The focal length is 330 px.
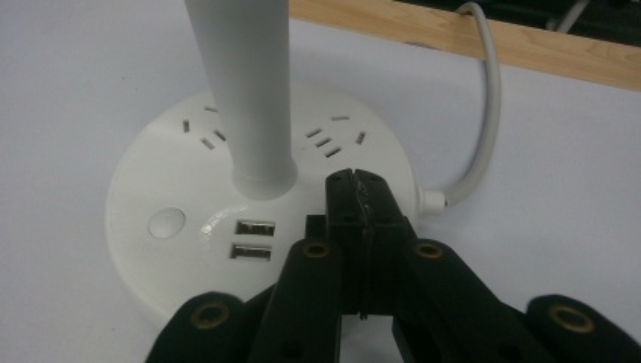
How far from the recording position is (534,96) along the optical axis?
207mm

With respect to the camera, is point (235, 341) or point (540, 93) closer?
point (235, 341)

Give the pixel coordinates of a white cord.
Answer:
(492, 106)

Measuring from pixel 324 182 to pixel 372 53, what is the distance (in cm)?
13.7

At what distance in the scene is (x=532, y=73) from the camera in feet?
0.72

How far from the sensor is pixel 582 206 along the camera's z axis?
16.0 centimetres

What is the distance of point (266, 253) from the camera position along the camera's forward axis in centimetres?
10.8

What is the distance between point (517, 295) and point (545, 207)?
0.05m

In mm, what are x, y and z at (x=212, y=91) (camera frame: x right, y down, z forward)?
(-29, -24, 88)

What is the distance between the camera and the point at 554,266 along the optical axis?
0.464 feet

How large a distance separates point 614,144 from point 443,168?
0.11m

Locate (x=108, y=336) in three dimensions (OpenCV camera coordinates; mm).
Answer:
(-77, 56, 118)

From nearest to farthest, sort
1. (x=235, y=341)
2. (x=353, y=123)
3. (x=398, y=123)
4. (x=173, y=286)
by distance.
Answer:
1. (x=235, y=341)
2. (x=173, y=286)
3. (x=353, y=123)
4. (x=398, y=123)

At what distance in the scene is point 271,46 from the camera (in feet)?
0.25

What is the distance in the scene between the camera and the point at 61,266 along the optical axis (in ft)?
0.43

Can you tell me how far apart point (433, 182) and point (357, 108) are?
5.4 cm

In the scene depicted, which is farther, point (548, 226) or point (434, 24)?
point (434, 24)

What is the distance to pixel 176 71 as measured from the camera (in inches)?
7.97
